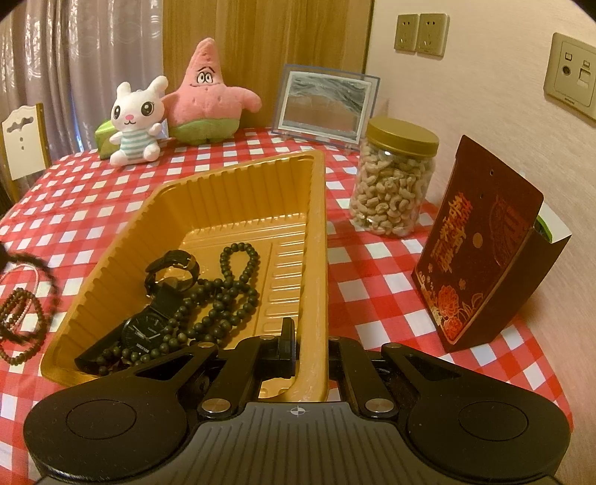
Query: the spot at pixel (294, 281) further from lens than the spot at pixel (119, 89)
Result: Nope
Query: the spot at pixel (264, 102) further from lens than the spot at pixel (108, 123)
Result: Yep
Query: the spot at pixel (365, 49) further from lens than the spot at pixel (415, 31)
Result: Yep
Query: how about the spot at pixel (209, 134), is it farther than 16 inches from the camera
Result: Yep
Query: Say how far the spot at pixel (119, 89) is from the spot at pixel (294, 281). In inches, please.
Result: Around 22.1 inches
